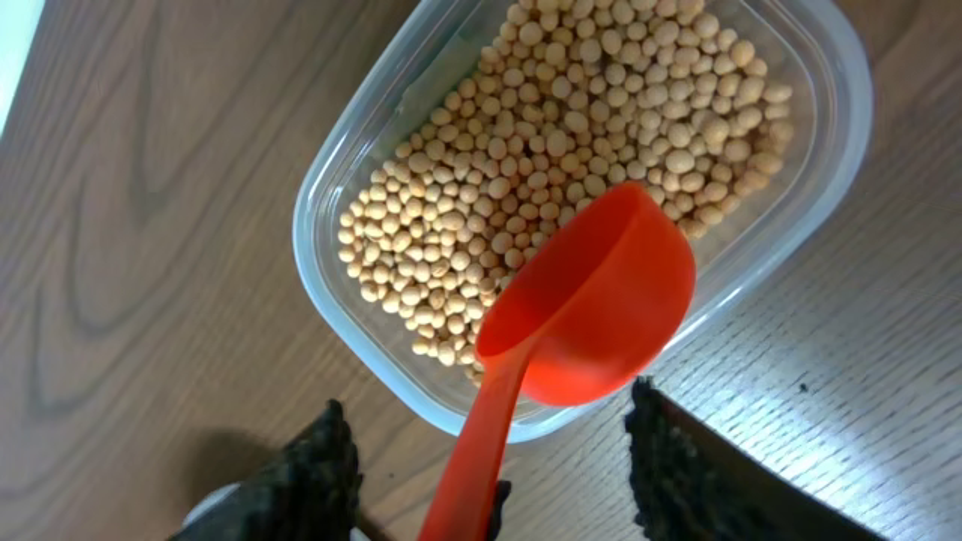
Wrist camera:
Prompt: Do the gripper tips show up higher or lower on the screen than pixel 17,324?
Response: Lower

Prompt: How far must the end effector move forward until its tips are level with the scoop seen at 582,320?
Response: 2.0 cm

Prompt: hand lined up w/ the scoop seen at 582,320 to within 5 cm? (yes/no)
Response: Yes

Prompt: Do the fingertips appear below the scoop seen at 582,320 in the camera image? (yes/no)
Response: Yes

